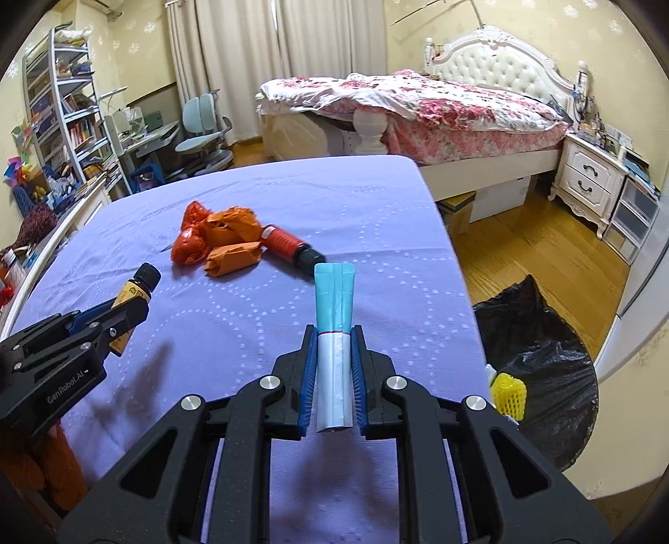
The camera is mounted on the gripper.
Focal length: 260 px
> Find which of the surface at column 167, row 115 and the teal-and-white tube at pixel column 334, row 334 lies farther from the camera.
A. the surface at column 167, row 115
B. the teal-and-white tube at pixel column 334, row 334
A
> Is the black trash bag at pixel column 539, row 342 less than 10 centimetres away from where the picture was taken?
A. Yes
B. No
B
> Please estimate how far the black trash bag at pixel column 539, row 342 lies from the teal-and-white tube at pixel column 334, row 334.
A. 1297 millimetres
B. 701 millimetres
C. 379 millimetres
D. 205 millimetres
C
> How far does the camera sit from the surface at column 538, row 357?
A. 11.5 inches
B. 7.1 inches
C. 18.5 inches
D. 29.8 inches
A
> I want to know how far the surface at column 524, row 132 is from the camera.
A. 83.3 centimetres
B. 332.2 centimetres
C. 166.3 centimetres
A
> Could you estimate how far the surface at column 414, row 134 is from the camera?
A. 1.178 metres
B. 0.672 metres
B
